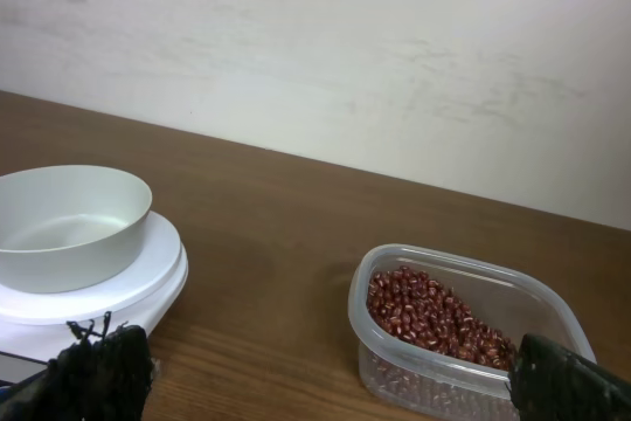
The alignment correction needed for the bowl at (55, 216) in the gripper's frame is 238 mm left and 65 mm down.
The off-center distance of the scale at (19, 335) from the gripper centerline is 207 mm left.
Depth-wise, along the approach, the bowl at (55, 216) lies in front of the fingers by 211 mm.
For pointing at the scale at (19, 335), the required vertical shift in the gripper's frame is down.
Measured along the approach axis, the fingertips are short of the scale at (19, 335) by 115 mm.
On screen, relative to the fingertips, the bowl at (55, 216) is higher.
